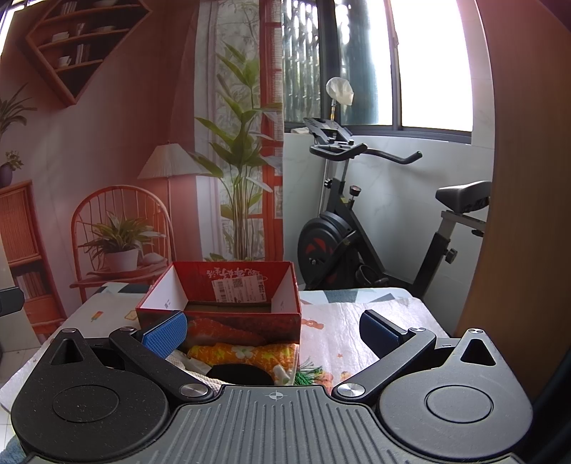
Pixel 143,61 — depth?
[1] 71.8 centimeters [2] 104.0 centimeters
Answer: [1] 71.8 centimeters
Pixel 400,296 — depth?
[1] 37.1 centimeters [2] 19.0 centimeters [3] 72.5 centimeters [4] 9.7 centimeters
Answer: [3] 72.5 centimeters
Pixel 224,155 — depth?
[1] 100.3 centimeters [2] 48.1 centimeters
Answer: [1] 100.3 centimeters
